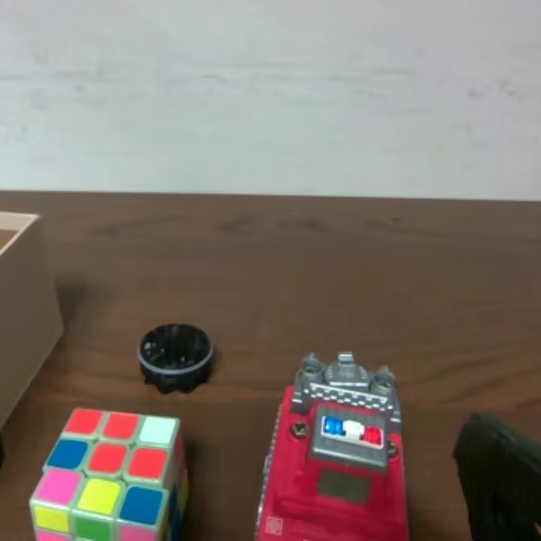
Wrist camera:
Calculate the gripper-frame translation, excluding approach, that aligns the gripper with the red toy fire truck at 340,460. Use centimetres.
Slide 4.7 cm to the right and 8.3 cm down.
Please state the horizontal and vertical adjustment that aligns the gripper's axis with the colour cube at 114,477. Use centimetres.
To center the colour cube at 114,477 on the tool axis, the gripper moves 4.8 cm to the left and 9.9 cm down.
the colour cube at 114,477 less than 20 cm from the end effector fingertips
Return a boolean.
true
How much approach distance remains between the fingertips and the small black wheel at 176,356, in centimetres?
About 21.1 cm along the axis.
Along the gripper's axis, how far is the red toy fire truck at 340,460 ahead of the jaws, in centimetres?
It's 7.7 cm.
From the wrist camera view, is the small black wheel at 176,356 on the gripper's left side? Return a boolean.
true
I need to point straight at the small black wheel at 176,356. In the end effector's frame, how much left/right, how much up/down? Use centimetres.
The in-plane displacement from the gripper axis to the small black wheel at 176,356 amounts to 3.4 cm to the left and 12.5 cm down.
